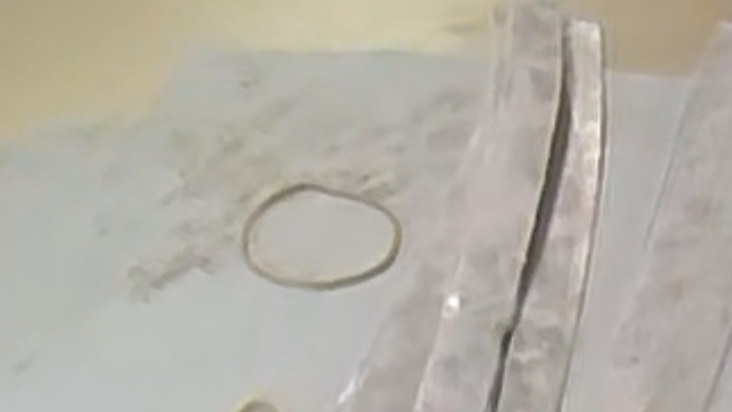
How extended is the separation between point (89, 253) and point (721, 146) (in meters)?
0.211

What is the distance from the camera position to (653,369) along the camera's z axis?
0.430 m

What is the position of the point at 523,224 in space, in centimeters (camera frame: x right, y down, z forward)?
(4.9, 0.6, 45.6)

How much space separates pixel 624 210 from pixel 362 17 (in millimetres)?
139

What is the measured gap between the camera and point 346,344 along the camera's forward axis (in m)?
0.446

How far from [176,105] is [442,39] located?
0.331 feet

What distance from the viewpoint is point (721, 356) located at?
1.429 feet

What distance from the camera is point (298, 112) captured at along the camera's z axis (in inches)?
20.41

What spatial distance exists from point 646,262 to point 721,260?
2.3cm

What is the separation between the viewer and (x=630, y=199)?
1.564 feet

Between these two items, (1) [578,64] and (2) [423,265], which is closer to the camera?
(2) [423,265]

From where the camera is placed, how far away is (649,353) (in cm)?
43.2

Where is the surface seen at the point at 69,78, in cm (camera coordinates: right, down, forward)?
(-10.9, -4.7, 53.8)

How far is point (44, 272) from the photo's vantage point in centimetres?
47.7

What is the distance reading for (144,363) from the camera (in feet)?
1.472

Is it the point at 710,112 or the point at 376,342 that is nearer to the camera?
the point at 376,342

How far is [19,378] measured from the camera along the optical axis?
17.60 inches

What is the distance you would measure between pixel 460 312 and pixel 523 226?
0.134ft

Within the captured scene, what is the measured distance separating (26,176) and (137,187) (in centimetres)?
4.0

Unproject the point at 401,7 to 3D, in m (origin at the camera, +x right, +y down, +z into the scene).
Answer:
(0.013, -0.075, 0.560)
